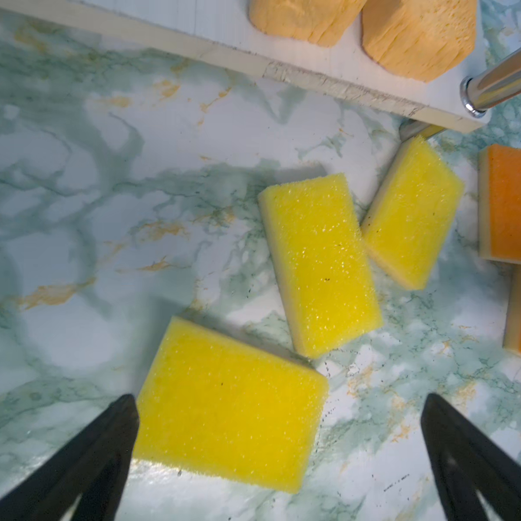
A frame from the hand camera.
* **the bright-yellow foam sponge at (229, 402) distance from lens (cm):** 17.6
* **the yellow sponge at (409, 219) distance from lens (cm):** 24.9
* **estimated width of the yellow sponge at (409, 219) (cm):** 7.6
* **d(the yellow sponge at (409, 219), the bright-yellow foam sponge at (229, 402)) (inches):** 7.5
